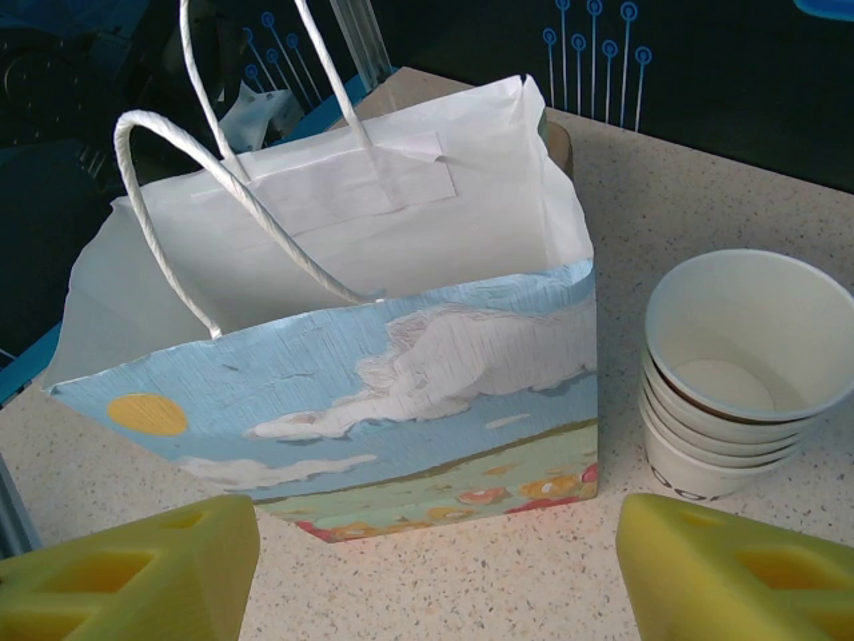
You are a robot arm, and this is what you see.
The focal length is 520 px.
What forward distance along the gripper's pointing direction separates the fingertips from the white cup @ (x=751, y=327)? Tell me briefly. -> 18.2 cm forward.
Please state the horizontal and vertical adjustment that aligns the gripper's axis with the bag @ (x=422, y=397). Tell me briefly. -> It's 0.5 cm to the left and 4.8 cm down.
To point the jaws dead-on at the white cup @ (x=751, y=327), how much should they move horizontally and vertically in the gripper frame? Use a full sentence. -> The gripper should go 17.1 cm to the right and 5.2 cm down.
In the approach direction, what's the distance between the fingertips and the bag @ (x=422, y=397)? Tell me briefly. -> Approx. 11.0 cm.
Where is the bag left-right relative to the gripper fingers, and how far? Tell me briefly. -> 0.5 cm to the left or so.
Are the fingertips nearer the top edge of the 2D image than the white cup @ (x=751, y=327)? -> No.
